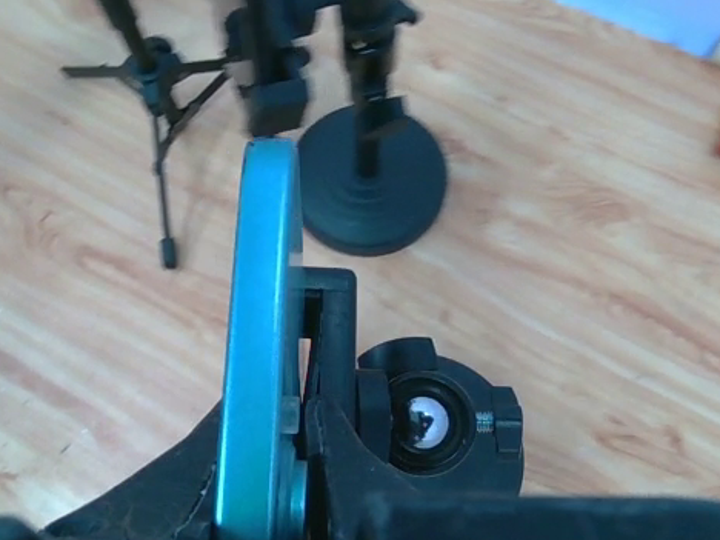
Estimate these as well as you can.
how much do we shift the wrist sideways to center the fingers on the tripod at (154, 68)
9.3cm to the left
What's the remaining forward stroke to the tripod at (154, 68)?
around 30.8cm
